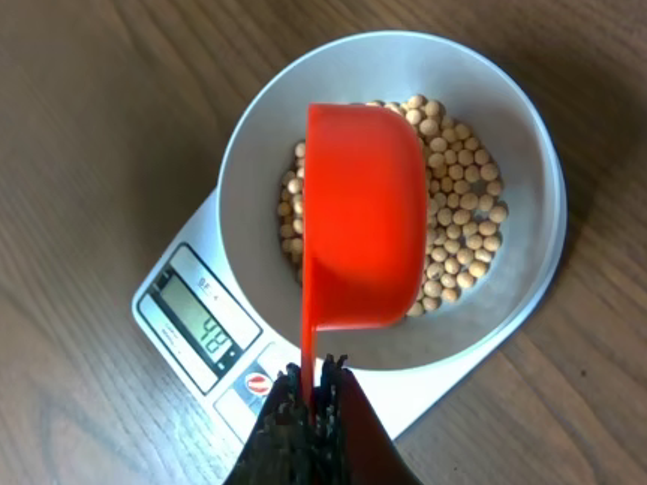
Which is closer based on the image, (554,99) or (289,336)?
(289,336)

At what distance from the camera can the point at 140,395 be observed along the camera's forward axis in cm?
29.5

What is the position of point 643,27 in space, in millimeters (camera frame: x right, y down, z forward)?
(142, -96, 220)

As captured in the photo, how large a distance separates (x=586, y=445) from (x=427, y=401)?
2.88 inches

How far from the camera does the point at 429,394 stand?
0.221 metres

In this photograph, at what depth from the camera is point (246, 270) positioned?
18.9 centimetres

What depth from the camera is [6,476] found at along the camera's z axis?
0.327 m

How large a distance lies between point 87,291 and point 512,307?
0.263 meters

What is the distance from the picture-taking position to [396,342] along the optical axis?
0.184 m

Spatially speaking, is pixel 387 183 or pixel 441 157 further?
pixel 441 157

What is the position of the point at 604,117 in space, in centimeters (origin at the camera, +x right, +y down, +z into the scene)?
(12.7, -5.7, 22.4)

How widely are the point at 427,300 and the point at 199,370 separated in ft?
0.445

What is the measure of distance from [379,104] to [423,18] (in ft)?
0.259

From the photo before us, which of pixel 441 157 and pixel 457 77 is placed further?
pixel 441 157

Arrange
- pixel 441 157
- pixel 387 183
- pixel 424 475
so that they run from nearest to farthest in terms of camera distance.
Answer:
pixel 387 183 < pixel 441 157 < pixel 424 475

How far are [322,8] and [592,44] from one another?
5.34 inches

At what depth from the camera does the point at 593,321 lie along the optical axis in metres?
0.222

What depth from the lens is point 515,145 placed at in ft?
0.578

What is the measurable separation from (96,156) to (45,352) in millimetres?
137

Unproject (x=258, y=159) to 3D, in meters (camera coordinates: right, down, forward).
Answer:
(-0.027, -0.034, 0.197)

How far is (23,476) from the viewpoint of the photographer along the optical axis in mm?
322

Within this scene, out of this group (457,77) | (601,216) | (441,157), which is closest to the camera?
(457,77)

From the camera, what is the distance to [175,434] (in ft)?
0.941
